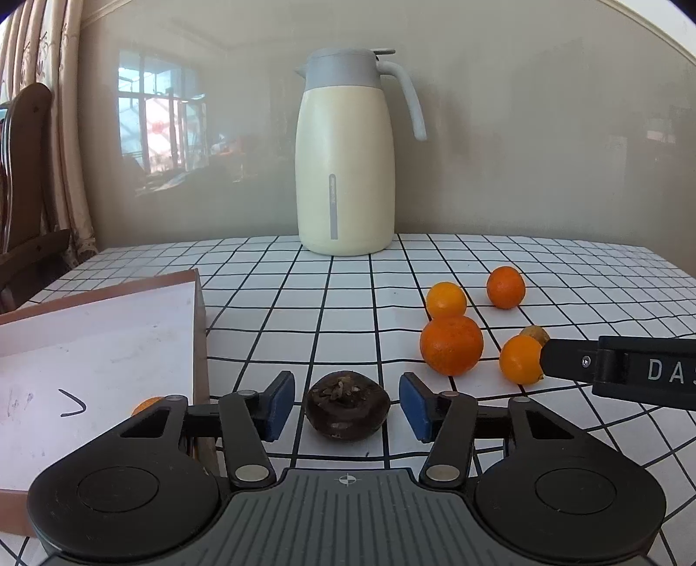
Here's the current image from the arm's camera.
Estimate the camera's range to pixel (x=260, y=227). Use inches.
20.7

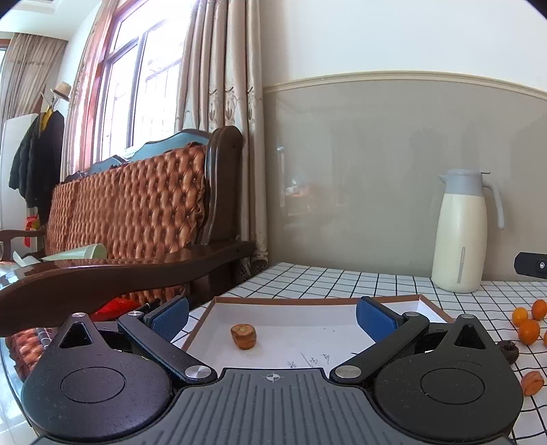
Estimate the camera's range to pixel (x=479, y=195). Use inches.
16.2

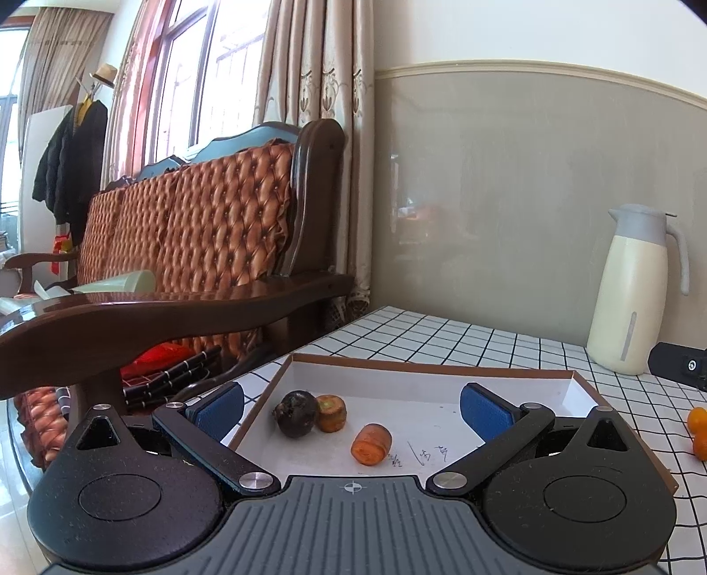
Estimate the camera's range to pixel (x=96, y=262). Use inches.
44.7

